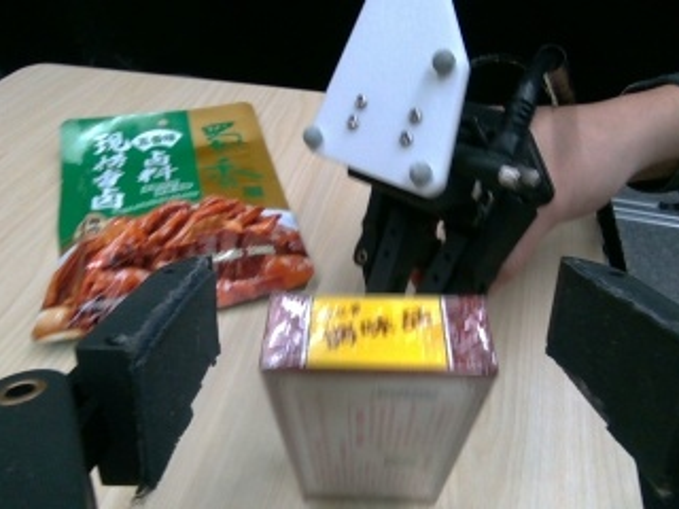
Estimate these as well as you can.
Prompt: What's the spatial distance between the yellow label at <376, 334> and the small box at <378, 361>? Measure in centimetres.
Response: 0.8 cm

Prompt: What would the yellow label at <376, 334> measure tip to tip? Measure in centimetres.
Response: 3.7 cm

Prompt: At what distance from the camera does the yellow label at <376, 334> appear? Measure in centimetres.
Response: 12.7 cm

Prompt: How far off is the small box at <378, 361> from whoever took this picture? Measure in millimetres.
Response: 121 mm

